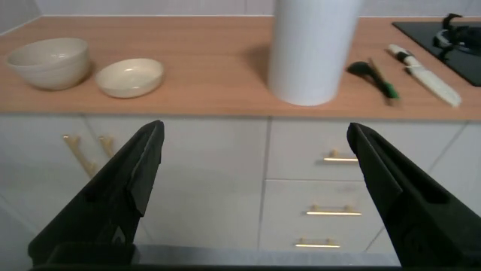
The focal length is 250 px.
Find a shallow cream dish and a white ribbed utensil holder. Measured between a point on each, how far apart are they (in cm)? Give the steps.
Shallow cream dish: at (129, 77), depth ≈ 53.3 cm
White ribbed utensil holder: at (312, 46), depth ≈ 37.7 cm
Offset in the image plane ≈ 35.1 cm
Depth offset = 53.3 − 37.7 = 15.6 cm
Straight-line distance = √(offset in the image plane² + depth offset²) = √(35.1² + 15.6²) = 38.4 cm
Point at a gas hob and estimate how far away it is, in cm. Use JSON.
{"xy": [447, 38], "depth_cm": 66.7}
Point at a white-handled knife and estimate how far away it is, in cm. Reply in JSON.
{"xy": [425, 73], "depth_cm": 52.8}
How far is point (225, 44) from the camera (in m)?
0.674
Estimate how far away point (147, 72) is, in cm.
54.0
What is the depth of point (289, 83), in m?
0.431
